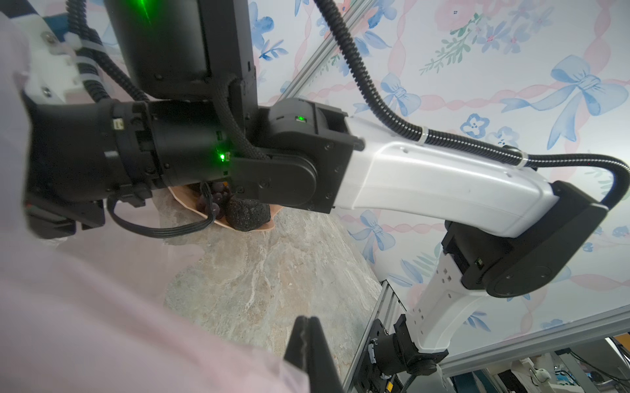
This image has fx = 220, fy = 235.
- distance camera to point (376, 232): 0.770 metres.
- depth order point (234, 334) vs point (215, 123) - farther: Point (234, 334).
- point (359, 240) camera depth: 0.802 metres.
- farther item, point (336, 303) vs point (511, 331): Point (511, 331).
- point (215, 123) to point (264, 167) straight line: 0.042 metres.
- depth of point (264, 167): 0.137 metres.
